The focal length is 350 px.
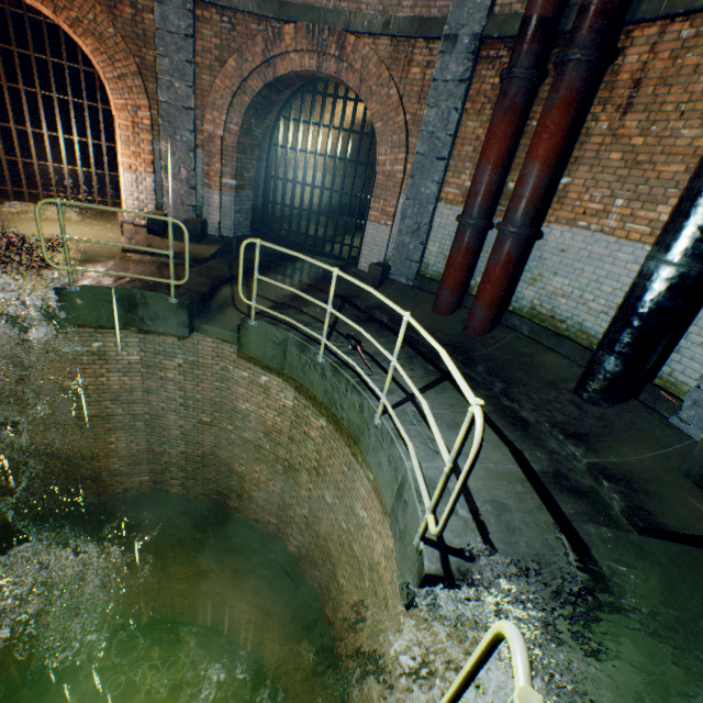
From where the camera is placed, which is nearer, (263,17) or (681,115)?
(681,115)

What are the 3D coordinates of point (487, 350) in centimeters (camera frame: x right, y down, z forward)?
(224, -1, 579)

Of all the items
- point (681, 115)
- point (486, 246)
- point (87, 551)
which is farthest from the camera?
point (87, 551)

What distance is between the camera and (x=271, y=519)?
7.64 m

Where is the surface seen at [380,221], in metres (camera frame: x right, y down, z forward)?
(0.63, -2.80, 7.56)

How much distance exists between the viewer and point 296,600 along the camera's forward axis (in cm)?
761

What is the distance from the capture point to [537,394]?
4.80 m

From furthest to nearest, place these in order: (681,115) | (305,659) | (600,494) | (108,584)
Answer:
1. (108,584)
2. (305,659)
3. (681,115)
4. (600,494)

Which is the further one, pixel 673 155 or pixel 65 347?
pixel 65 347

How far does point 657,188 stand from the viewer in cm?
443

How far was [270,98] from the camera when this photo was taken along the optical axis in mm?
7887

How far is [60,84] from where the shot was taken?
16.2m

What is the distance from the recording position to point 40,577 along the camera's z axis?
7898 millimetres

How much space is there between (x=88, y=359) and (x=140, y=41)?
624 cm

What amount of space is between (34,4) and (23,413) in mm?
7463

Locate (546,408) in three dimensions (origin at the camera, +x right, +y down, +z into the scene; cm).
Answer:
(252, 73, 454)

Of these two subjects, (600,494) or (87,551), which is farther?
(87,551)

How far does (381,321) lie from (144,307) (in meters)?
4.07

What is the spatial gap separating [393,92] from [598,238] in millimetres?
4552

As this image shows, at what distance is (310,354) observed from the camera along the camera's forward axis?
16.8ft

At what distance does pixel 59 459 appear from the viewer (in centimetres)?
704

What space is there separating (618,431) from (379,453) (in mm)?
2880

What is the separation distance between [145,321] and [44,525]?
5369mm
